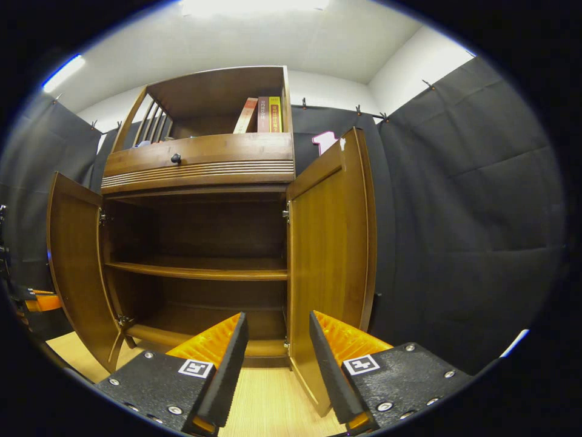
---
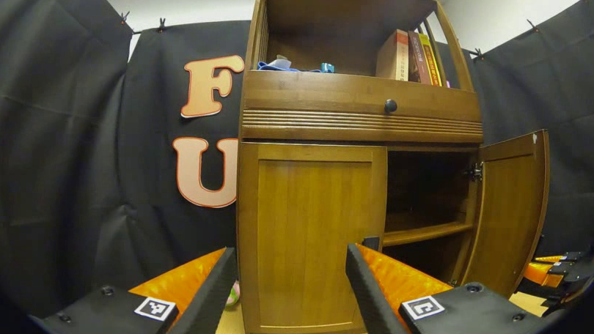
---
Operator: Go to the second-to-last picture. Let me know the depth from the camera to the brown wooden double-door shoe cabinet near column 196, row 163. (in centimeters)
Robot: 40.7 centimeters from the camera.
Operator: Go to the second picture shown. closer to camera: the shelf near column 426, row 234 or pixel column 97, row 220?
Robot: Should be the shelf near column 426, row 234.
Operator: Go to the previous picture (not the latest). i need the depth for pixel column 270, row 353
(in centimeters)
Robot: Looks like 43.6 centimeters.
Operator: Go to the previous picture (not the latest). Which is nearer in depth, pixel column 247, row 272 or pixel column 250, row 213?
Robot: The nearer one is pixel column 247, row 272.
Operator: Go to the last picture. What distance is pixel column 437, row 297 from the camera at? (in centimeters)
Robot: The depth is 7.1 centimeters.
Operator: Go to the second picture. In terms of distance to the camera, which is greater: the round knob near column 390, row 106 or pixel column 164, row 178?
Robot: Pixel column 164, row 178 is farther.
